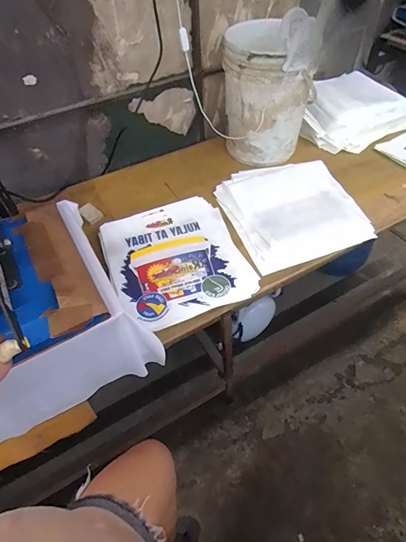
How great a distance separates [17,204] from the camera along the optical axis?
109.7 cm

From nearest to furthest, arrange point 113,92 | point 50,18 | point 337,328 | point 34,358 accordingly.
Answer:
point 34,358 → point 50,18 → point 113,92 → point 337,328

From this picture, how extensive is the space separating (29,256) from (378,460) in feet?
4.511

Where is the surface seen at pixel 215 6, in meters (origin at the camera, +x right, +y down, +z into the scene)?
(0.041, -0.873, 1.134)

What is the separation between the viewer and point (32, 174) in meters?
1.185

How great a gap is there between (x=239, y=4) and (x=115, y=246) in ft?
3.060

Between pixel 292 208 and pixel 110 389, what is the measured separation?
3.457 feet

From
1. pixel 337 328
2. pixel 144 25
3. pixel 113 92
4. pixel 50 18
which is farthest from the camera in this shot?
pixel 337 328

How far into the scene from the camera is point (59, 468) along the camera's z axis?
3.821 feet

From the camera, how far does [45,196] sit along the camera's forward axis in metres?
1.193

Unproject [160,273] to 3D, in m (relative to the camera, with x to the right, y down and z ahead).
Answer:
(-0.114, 0.007, 0.923)

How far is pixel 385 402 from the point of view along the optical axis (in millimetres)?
1389

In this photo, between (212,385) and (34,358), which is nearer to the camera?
(34,358)

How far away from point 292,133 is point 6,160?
37.49 inches

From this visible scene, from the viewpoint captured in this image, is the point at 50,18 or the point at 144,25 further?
the point at 144,25

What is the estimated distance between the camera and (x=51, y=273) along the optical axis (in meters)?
0.680

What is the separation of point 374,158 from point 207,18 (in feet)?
2.495

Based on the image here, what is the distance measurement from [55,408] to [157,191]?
77.5cm

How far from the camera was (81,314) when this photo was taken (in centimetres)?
62.7

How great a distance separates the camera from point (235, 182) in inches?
45.78

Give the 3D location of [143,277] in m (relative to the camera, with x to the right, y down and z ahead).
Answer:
(-0.160, 0.018, 0.915)

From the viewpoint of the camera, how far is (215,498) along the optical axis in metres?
1.246

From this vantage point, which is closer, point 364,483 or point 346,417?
point 364,483
